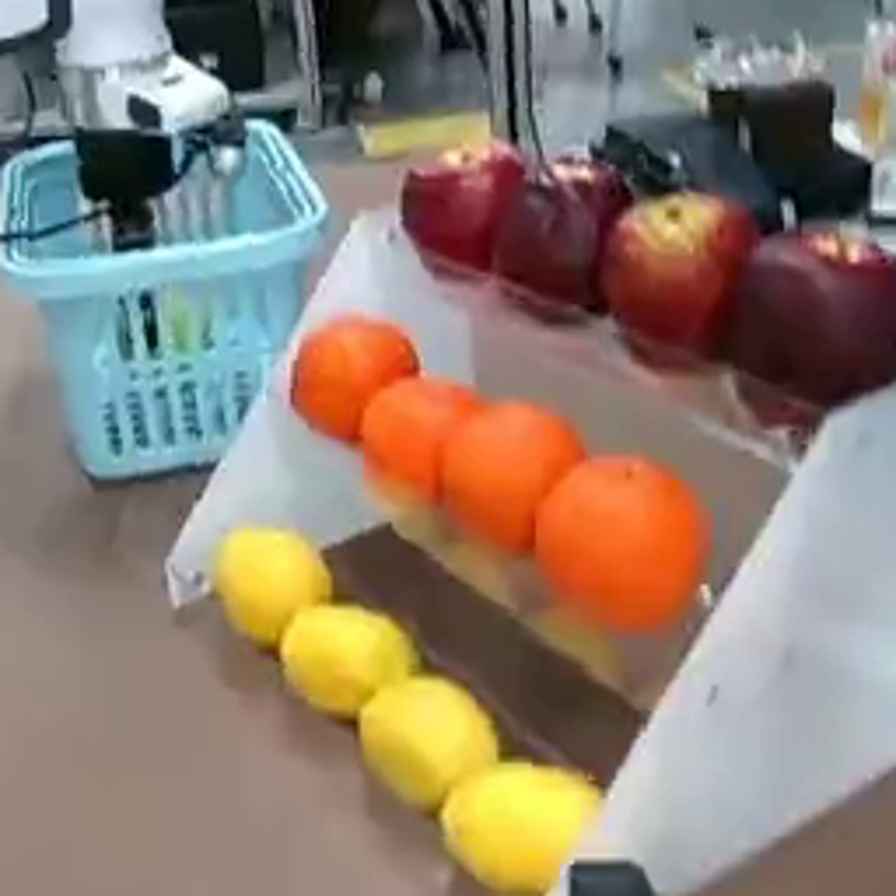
To end up at the apple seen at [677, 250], should the blue basket seen at [169, 334] be nudged left or right?
(a) right (b) left
a

Can you tell me if the apple is narrow enough for a gripper that opens to 4 cm?
(a) Yes (b) No
b

To reach the blue basket seen at [169, 334], which is stationary, would the apple move closer to the camera or farther from the camera?
(a) closer (b) farther
b

